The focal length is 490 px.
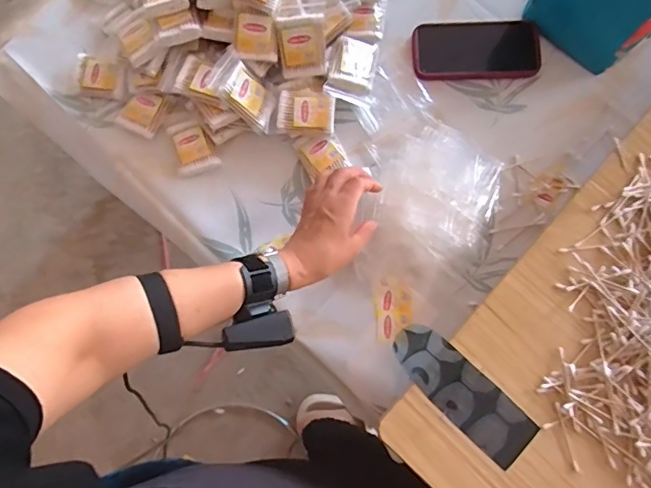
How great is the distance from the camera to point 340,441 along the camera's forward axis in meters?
0.922

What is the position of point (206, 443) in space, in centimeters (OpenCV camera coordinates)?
(-25.0, 42.0, 103.7)

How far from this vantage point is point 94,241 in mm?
1145

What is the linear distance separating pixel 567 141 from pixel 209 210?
0.495m

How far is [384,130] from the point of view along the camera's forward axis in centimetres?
67.7

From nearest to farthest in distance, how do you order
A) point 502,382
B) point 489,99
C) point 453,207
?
point 502,382
point 453,207
point 489,99

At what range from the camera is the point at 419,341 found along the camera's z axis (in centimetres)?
55.6

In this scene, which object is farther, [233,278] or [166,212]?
[166,212]

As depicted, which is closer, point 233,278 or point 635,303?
point 233,278

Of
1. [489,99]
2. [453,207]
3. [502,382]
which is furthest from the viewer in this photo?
[489,99]

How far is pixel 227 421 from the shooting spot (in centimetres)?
105.9

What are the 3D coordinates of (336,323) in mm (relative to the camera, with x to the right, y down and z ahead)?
(14, 101, 626)

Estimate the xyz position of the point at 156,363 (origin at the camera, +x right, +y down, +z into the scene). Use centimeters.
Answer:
(-37.0, 26.2, 108.1)

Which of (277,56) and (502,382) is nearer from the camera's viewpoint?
(502,382)

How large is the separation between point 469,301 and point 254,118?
35.9cm

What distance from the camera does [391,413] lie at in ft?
1.766

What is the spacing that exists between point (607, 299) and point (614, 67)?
346 mm

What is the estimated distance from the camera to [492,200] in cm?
64.2

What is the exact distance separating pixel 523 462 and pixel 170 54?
2.125ft

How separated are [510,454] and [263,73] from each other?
544 millimetres

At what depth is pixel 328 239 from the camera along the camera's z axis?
534 millimetres

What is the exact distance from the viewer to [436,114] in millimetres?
677

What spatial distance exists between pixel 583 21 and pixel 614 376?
0.449 meters
